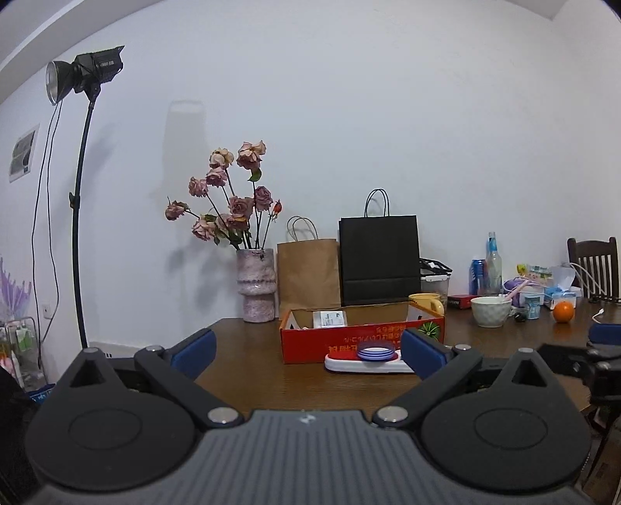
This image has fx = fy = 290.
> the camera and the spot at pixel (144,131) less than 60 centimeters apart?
no
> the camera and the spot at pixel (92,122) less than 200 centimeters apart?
yes
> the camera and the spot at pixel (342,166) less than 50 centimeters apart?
no
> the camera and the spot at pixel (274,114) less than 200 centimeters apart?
yes
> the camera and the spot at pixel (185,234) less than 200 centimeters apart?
yes
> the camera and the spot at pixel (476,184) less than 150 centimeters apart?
yes
